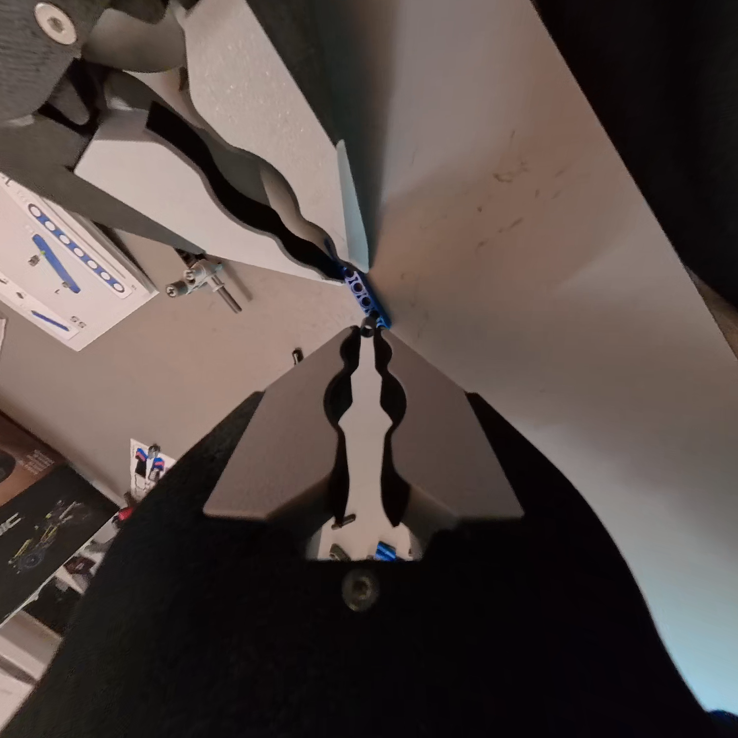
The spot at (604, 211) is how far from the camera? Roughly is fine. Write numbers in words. thirteen centimetres
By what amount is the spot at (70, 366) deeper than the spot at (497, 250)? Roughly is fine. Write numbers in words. ten centimetres
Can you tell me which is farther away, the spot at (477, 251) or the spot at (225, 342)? the spot at (225, 342)
